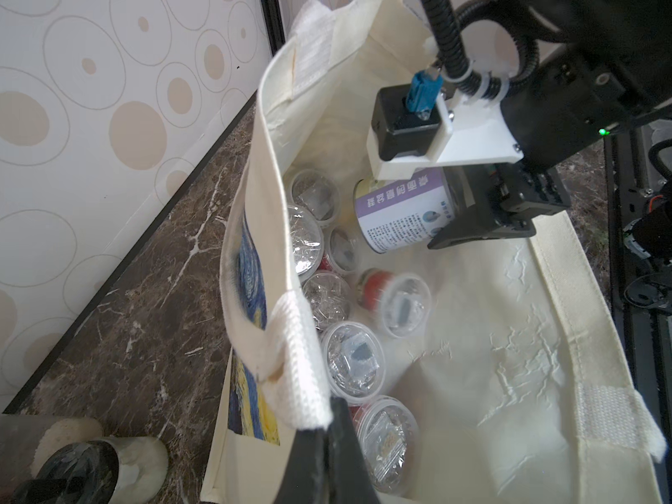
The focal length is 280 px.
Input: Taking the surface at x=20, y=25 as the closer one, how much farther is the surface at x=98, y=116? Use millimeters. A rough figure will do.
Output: 98 mm more distance.
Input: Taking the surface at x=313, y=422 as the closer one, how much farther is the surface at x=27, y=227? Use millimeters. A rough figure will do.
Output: 288 mm more distance.
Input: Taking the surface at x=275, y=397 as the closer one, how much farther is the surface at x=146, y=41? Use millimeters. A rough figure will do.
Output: 356 mm more distance.
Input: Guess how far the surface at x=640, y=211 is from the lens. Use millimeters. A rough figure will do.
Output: That's 451 mm.
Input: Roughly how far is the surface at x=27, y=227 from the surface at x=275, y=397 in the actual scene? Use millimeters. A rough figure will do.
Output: Somewhere around 493 mm.
